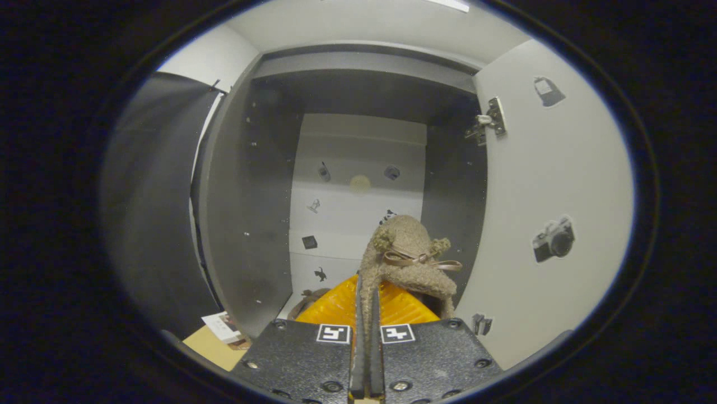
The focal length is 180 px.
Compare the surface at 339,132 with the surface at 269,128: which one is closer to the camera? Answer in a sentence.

I'd say the surface at 269,128.

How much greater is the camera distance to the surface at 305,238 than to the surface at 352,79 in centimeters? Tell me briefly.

Looks like 19 cm.

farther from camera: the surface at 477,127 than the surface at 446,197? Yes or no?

no

